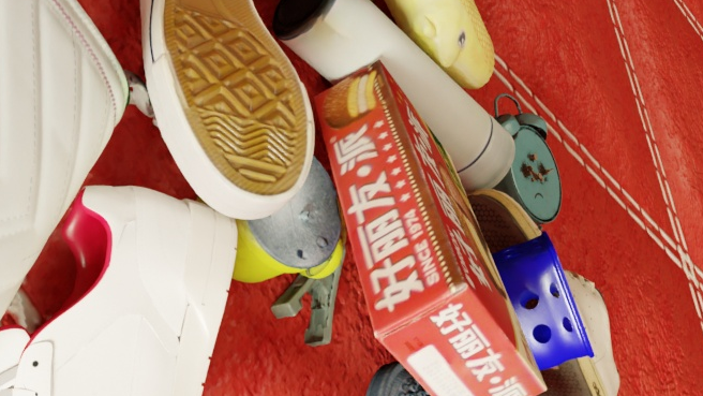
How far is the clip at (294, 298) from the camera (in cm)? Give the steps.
Edge pixels: (340, 242), (323, 345)
True size ~ 7.0 cm
Apparent size = sqrt((340 - 323)**2 + (345 - 242)**2) = 104 px
Focal length ~ 980 px
Distance from the camera = focal length * true size / apparent size = 980 * 7.0 / 104 = 66.0 cm
